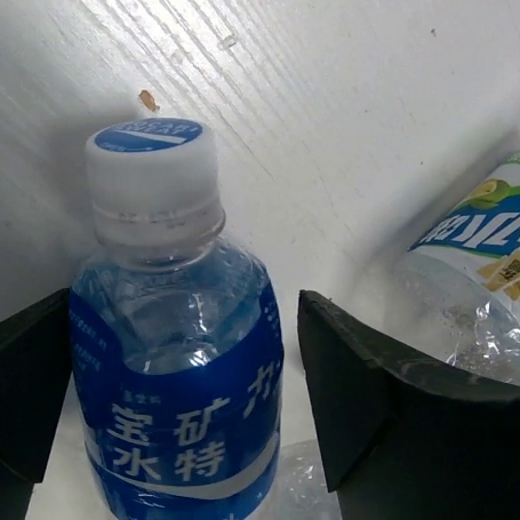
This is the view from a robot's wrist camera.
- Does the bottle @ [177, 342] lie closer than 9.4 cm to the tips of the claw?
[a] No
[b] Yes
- [b] Yes
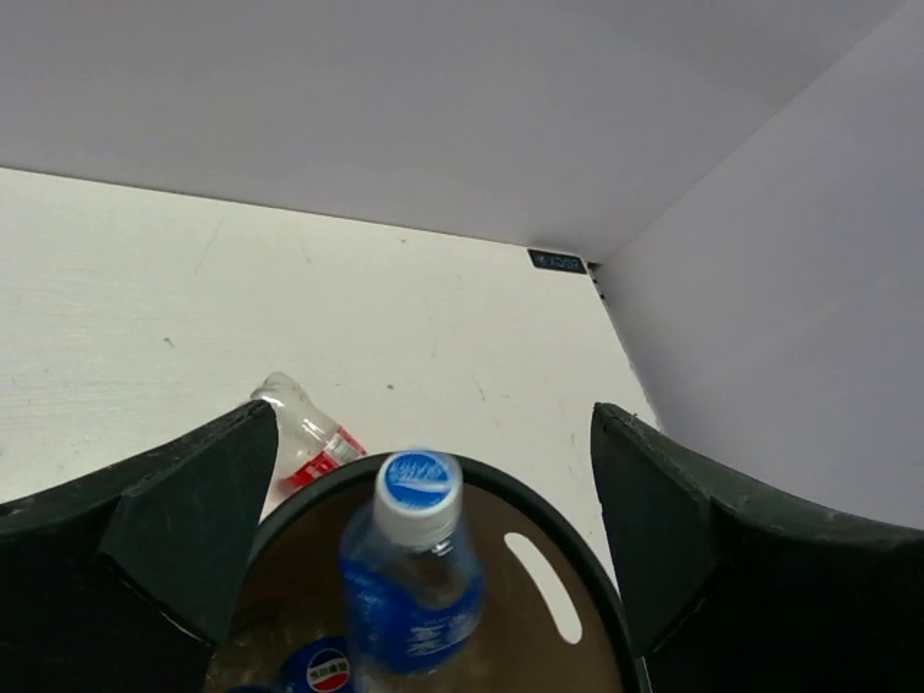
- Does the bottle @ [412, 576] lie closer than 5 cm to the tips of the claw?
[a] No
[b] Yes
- [a] No
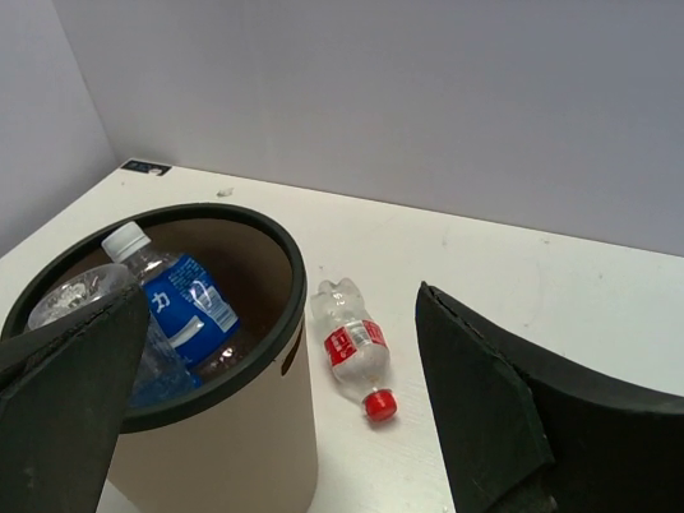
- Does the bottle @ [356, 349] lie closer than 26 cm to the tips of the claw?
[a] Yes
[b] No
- [b] No
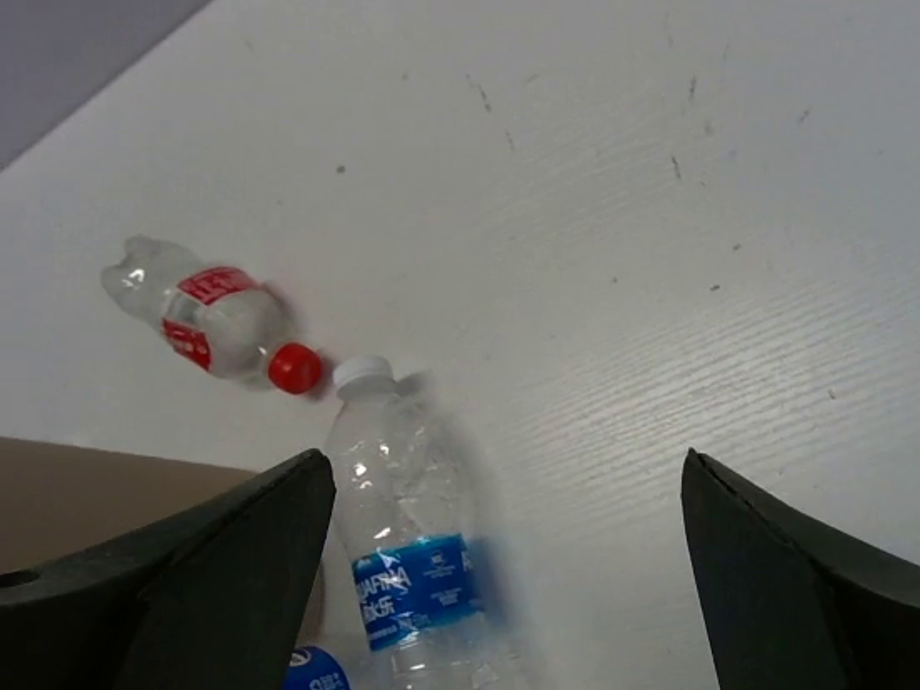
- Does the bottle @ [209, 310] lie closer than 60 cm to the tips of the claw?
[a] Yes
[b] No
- [a] Yes
